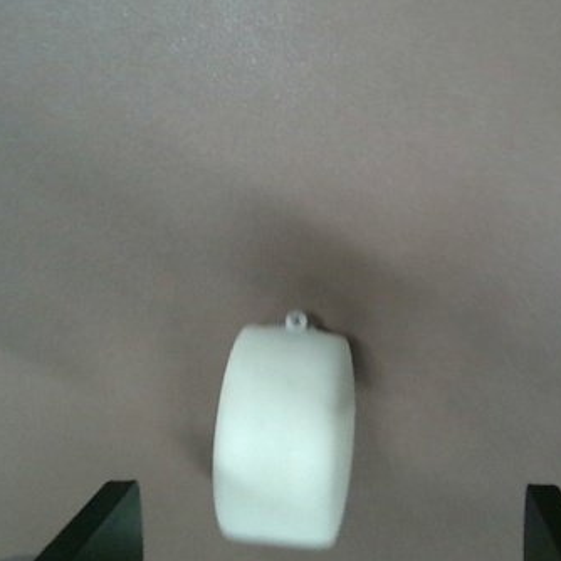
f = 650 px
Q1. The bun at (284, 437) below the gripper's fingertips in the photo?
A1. no

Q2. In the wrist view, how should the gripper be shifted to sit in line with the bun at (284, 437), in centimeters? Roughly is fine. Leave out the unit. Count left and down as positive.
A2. [1, -2]

